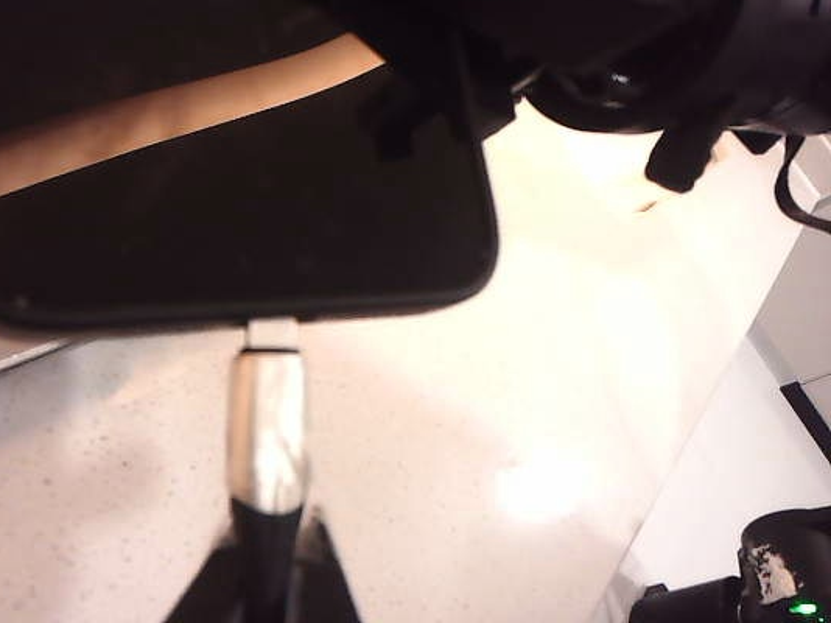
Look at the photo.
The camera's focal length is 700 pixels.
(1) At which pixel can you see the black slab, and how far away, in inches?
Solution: (209,109), 3.7 in
